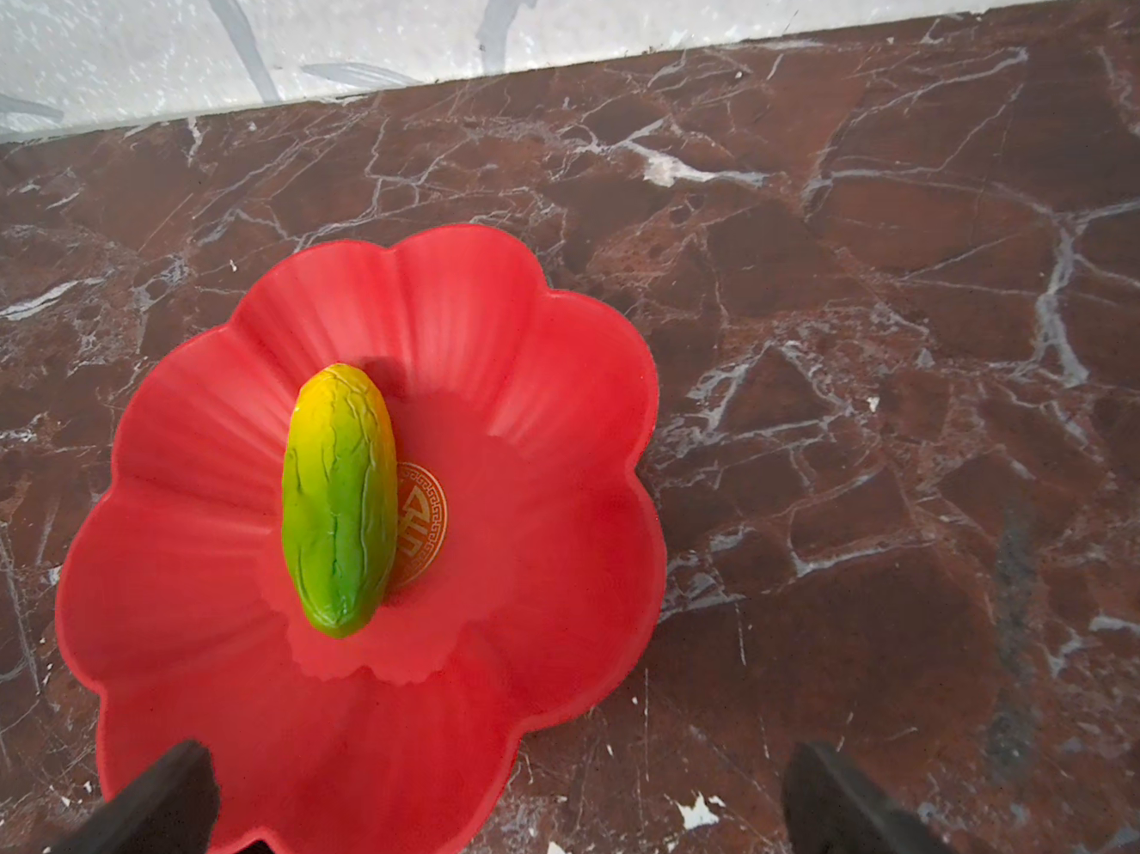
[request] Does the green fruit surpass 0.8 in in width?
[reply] yep
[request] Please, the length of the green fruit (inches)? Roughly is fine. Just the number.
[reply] 5
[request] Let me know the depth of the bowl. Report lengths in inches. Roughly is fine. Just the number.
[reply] 9
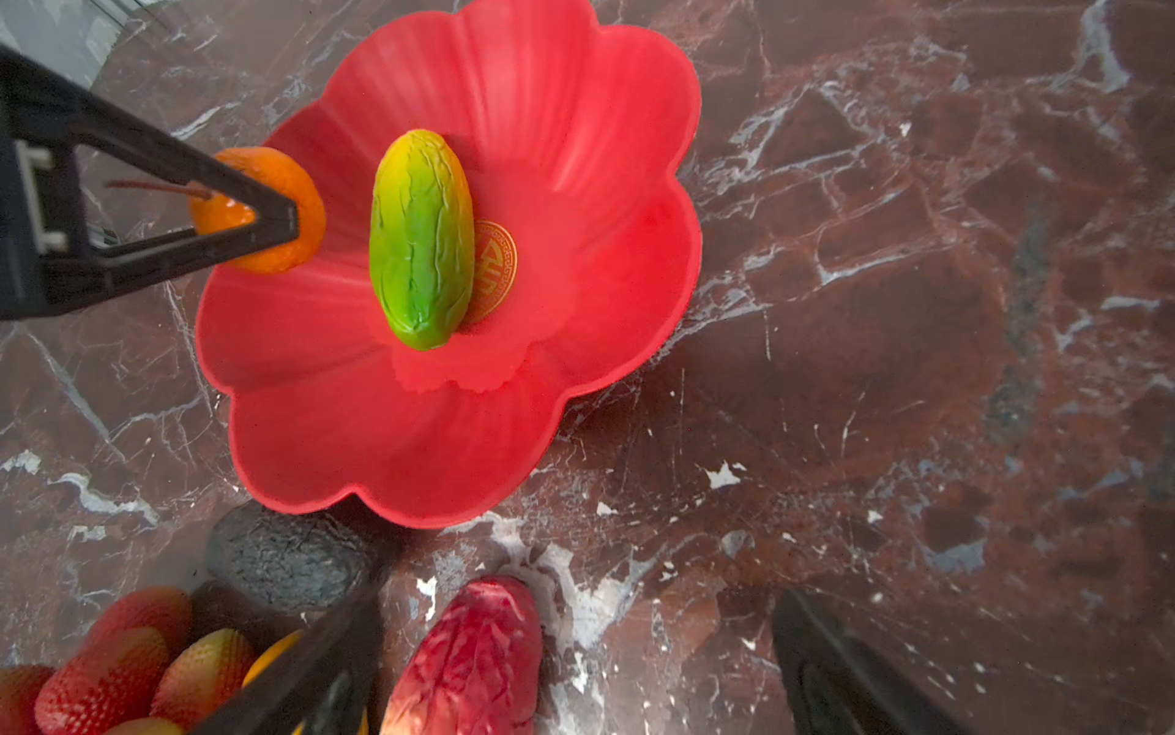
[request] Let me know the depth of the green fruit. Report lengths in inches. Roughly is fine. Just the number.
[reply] 8
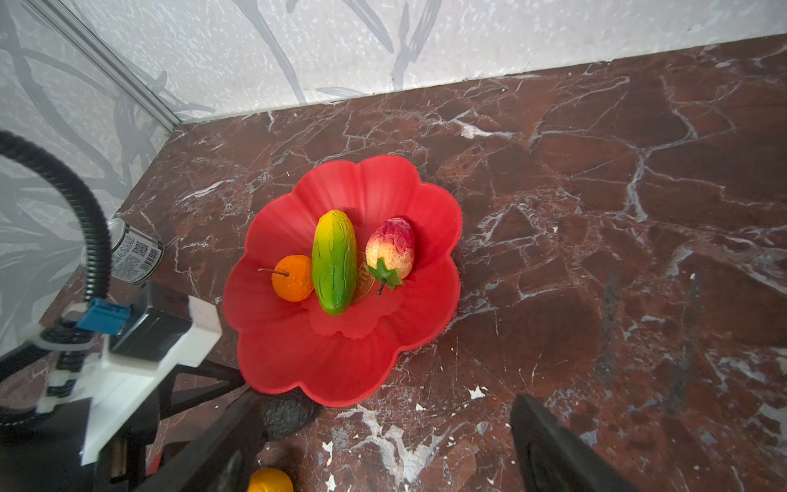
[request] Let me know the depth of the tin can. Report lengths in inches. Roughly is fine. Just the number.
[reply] 16
